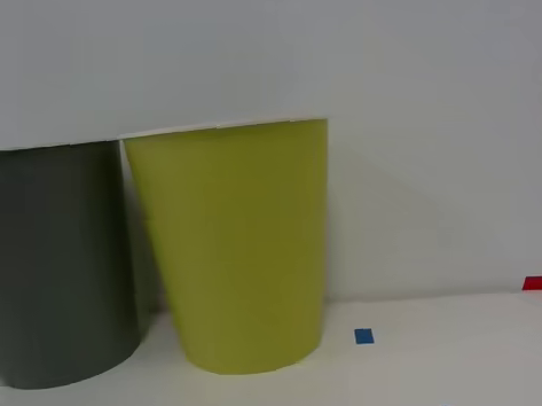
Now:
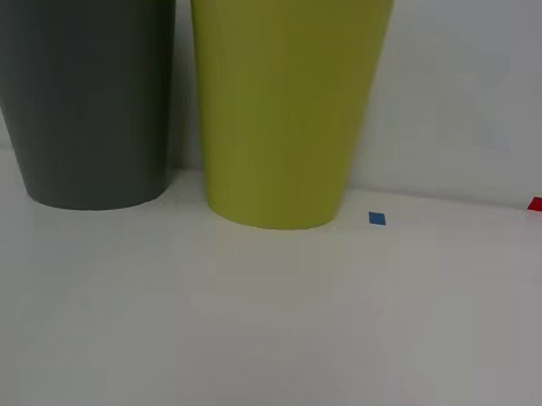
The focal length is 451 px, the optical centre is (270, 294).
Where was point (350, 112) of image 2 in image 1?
[309, 243]
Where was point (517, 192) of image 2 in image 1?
[505, 274]
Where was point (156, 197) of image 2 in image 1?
[132, 353]
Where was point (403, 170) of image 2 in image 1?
[383, 274]
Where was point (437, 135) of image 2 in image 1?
[408, 236]
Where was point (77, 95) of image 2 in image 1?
[31, 278]
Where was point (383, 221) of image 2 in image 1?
[370, 338]
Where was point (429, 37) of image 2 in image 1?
[376, 149]
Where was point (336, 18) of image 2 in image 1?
[272, 164]
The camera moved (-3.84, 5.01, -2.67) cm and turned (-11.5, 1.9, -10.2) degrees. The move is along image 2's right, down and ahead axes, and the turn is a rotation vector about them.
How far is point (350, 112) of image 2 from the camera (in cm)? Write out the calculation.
Match in image 1: (309, 243)
Lens distortion: small
Corrected for the turn = (309, 243) rotated by (11.5, -1.9, 10.2) degrees = (312, 156)
Shift in y = 156 - 112 = 44 px
Pixels from centre = 156 - 294 = -138 px
Depth = (focal length * move down - pixels from centre * move ahead) / shift = (451 * 5.01 - (-138) * (-2.67)) / 44 = (2259.51 - 368.46) / 44 = 1891.05 / 44 = 43.0 cm
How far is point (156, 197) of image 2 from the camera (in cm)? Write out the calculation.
Match in image 1: (132, 353)
Lens distortion: small
Corrected for the turn = (132, 353) rotated by (11.5, -1.9, 10.2) degrees = (115, 236)
Shift in x = 115 - 156 = -41 px
Pixels from centre = 115 - 270 = -155 px
Depth = (focal length * move right - pixels from centre * move ahead) / shift = (451 * (-3.84) - (-155) * (-2.67)) / (-41) = (-1731.84 - 413.85) / (-41) = -2145.69 / (-41) = 52.3 cm
